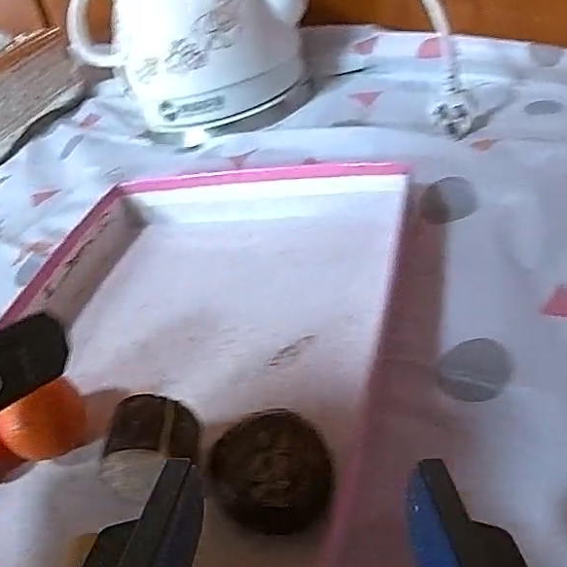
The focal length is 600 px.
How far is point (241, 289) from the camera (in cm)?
29.4
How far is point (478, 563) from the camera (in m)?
0.08
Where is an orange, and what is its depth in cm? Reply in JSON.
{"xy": [43, 426], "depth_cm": 21.5}
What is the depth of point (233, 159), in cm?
38.9
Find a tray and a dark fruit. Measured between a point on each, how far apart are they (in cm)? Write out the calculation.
Tray: at (231, 295), depth ≈ 29.1 cm
Dark fruit: at (269, 470), depth ≈ 18.3 cm
Gap in the image plane ≈ 6.2 cm
Depth gap = 29.1 - 18.3 = 10.8 cm
Straight-line distance = sqrt(gap in the image plane^2 + depth gap^2) = sqrt(6.2^2 + 10.8^2) = 12.5 cm
